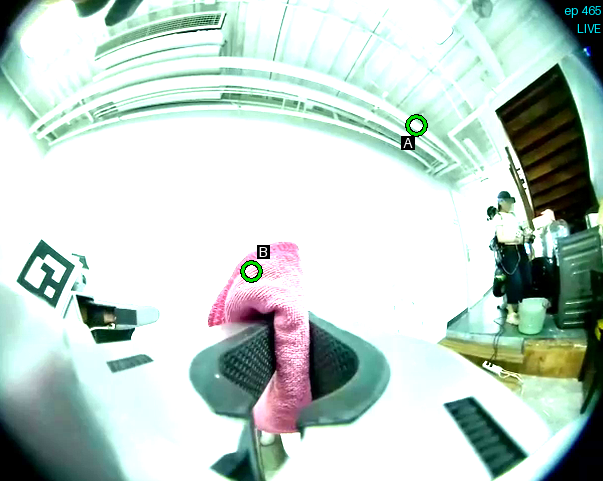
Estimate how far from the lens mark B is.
96 mm

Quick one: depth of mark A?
1170 mm

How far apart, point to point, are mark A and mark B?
2090 mm

